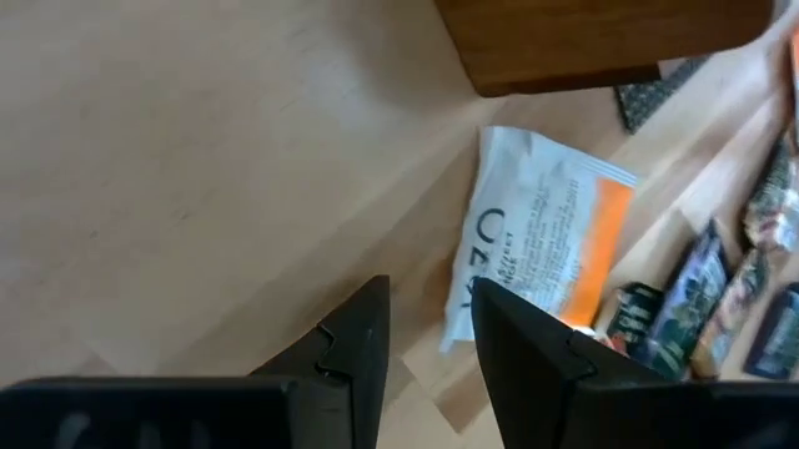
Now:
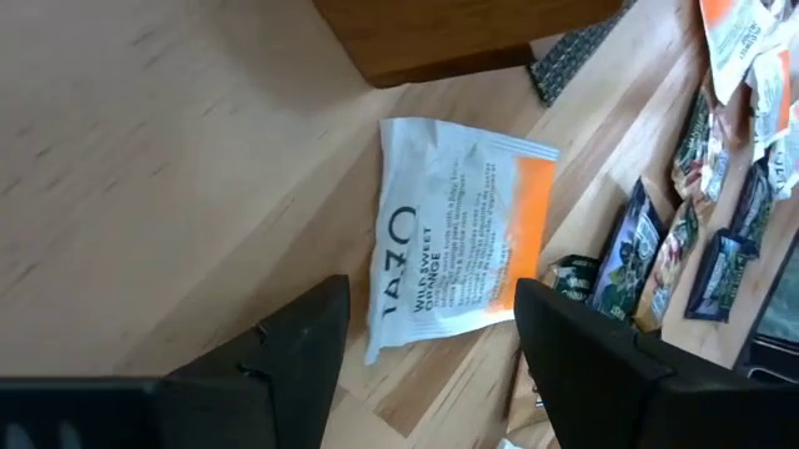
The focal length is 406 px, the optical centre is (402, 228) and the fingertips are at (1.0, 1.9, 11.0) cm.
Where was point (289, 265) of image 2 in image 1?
[379, 251]
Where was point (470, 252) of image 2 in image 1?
[544, 262]
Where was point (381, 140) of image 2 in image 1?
[479, 144]
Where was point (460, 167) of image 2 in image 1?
[546, 180]
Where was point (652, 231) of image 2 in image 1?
[720, 272]
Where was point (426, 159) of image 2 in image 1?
[519, 166]
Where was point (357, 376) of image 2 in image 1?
[427, 364]
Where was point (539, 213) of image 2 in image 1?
[612, 236]
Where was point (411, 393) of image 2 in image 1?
[470, 391]
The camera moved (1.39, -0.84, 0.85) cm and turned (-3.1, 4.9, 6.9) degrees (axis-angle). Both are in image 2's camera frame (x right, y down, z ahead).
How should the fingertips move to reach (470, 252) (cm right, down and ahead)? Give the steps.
Match in image 1: (544, 262)
Lens distortion: small
With the camera's turn undone = (544, 262) rotated by (3.1, -4.9, -6.9) degrees = (508, 225)
Shift in x = 508 - 470 = 38 px
Pixels from centre = 508 - 402 = 106 px
Depth = (focal length · move right - pixels from centre · move ahead) / shift = (406 · 1.39 - 106 · 0.85) / 38 = (564.34 - 90.1) / 38 = 474.24 / 38 = 12.5 cm
Right of the camera = (x - centre x) · depth / focal length = (470 - 402) · 12.5 / 406 = 2.1 cm
Down from the camera = (y - centre y) · depth / focal length = (252 - 228) · 12.5 / 406 = 0.7 cm
From the fingertips = (right, down, depth) - fingertips = (2.1, 0.7, 12.5) - (1.0, 1.9, 11.0) = (1.1, -1.2, 1.5) cm
Would the fingertips close on that exact spot? no
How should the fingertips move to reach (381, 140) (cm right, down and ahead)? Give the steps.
Match in image 1: (479, 144)
Lens distortion: small
With the camera's turn undone = (479, 144) rotated by (3.1, -4.9, -6.9) degrees = (432, 115)
Shift in x = 432 - 381 = 51 px
Pixels from centre = 432 - 402 = 30 px
Depth = (focal length · move right - pixels from centre · move ahead) / shift = (406 · 1.39 - 30 · 0.85) / 51 = (564.34 - 25.5) / 51 = 538.84 / 51 = 10.6 cm
Right of the camera = (x - centre x) · depth / focal length = (381 - 402) · 10.6 / 406 = -0.5 cm
Down from the camera = (y - centre y) · depth / focal length = (140 - 228) · 10.6 / 406 = -2.3 cm
From the fingertips = (right, down, depth) - fingertips = (-0.5, -2.3, 10.6) - (1.0, 1.9, 11.0) = (-1.5, -4.2, -0.4) cm
Would the fingertips close on that exact spot? no
